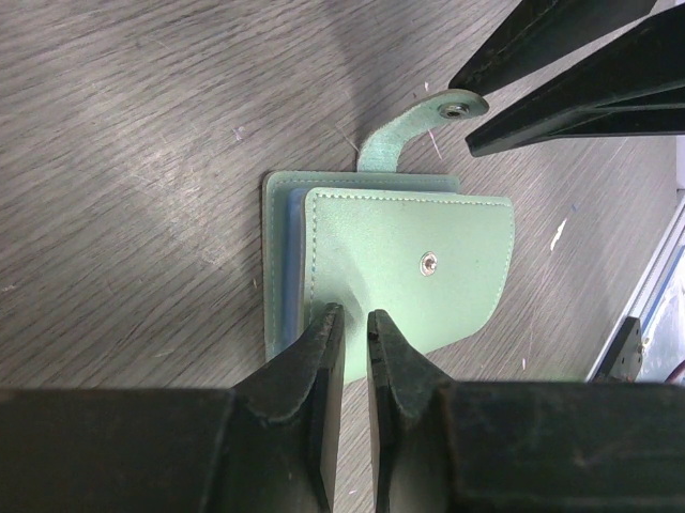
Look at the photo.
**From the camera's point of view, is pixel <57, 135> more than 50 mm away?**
Yes

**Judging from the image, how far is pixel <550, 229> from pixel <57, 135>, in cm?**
27.7

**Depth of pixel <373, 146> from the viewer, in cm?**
17.5

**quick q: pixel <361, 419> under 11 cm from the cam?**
No

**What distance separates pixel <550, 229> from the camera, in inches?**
11.8

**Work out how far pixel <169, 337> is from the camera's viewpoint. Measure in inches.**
5.4

